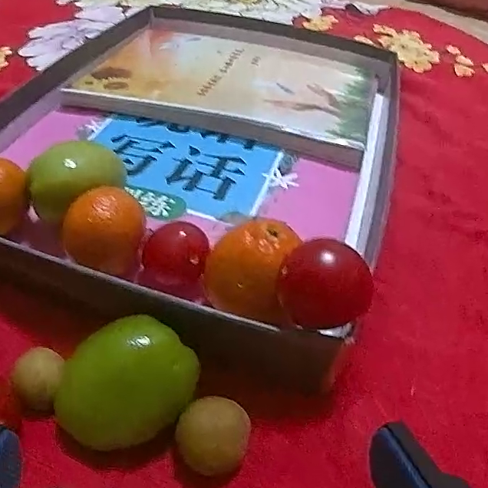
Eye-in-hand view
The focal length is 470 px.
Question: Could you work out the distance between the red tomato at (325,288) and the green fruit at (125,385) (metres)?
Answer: 0.07 m

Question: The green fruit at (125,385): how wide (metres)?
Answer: 0.04 m

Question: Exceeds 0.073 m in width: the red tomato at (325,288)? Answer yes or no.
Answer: no

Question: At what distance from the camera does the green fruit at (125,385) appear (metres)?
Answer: 0.15 m

